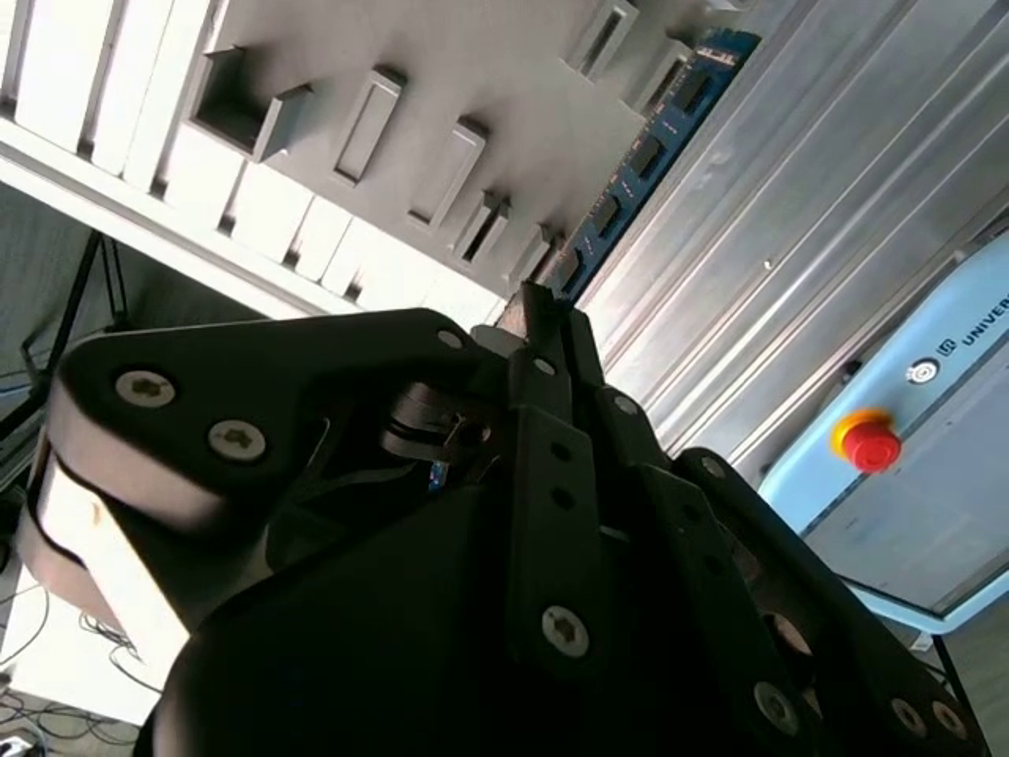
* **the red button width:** 30 mm.
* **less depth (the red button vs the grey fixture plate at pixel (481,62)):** The grey fixture plate.
